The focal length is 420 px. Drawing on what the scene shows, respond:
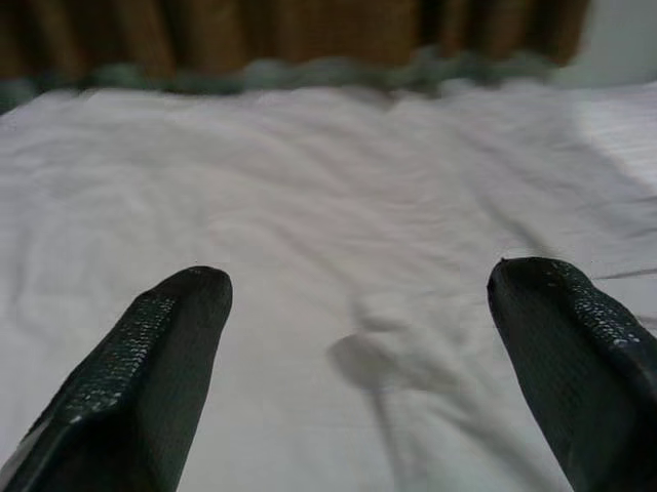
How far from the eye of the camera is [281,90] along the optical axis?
1.000 metres

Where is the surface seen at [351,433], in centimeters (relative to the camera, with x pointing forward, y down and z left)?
(36.9, 16.6, -1.7)

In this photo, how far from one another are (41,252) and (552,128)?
0.941m

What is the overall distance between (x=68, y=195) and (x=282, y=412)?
52.8 cm

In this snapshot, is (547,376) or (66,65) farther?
(66,65)

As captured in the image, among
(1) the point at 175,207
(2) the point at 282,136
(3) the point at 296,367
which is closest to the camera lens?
(3) the point at 296,367

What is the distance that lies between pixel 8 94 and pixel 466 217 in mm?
1017

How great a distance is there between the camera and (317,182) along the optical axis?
0.715 metres

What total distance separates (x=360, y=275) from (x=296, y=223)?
142mm

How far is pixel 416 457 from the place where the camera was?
328mm

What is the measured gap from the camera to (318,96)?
0.977 metres

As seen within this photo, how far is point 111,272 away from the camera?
1.751 feet

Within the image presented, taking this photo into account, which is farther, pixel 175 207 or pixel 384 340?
pixel 175 207

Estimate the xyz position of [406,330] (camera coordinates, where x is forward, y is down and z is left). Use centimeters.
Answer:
(36.0, 7.3, -6.4)

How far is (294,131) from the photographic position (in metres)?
0.857

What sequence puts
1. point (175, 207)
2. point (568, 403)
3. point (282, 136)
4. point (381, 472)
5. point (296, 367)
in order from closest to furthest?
point (568, 403) < point (381, 472) < point (296, 367) < point (175, 207) < point (282, 136)

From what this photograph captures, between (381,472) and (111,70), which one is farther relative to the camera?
(111,70)

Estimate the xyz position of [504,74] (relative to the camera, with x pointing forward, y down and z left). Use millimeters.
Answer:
(1030, -429, -430)

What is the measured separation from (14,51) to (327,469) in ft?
3.379

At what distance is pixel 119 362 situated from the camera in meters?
0.062

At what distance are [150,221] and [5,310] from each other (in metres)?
0.205

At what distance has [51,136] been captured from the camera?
0.832 meters

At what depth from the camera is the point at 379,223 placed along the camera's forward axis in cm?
62.4
